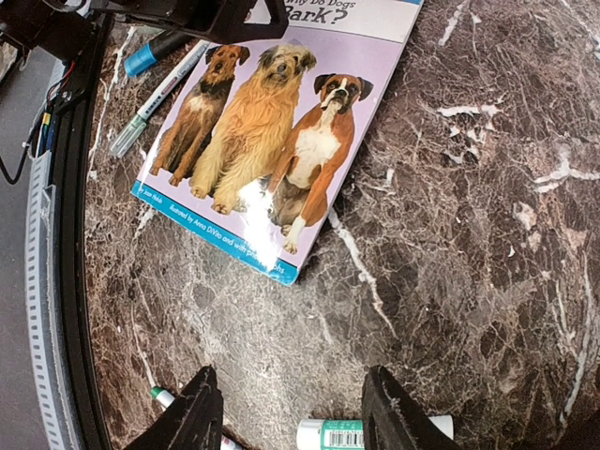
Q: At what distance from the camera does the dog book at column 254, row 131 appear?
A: About 197 mm.
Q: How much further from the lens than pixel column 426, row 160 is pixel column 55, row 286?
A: About 85 mm.
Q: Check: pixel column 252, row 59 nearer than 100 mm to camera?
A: No.
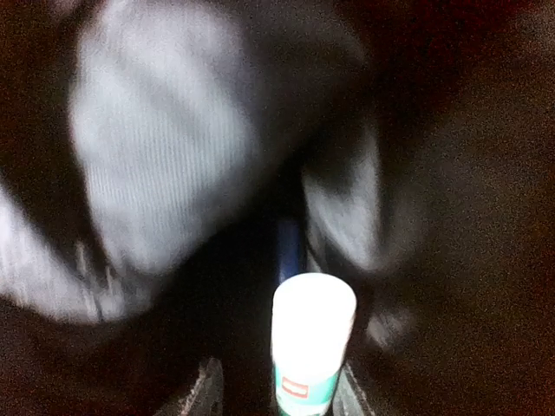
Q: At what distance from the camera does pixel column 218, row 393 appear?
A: About 79 mm.
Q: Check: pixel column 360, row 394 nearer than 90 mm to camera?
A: Yes.
